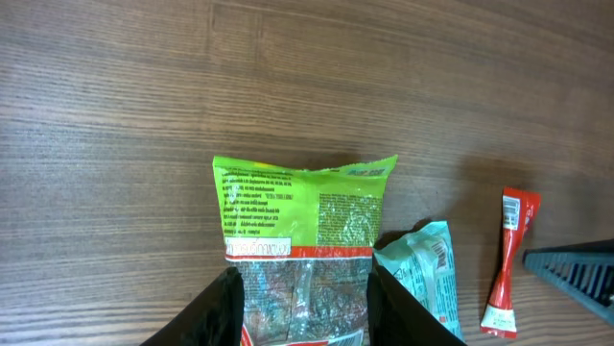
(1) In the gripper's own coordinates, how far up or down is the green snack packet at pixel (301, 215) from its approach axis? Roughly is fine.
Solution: Down by 5 cm.
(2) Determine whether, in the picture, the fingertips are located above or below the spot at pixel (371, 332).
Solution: Above.
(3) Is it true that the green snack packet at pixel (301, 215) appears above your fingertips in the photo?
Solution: Yes.
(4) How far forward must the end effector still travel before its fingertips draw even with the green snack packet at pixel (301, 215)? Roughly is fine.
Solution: 12 cm.
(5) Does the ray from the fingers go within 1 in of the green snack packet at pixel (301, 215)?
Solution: No.
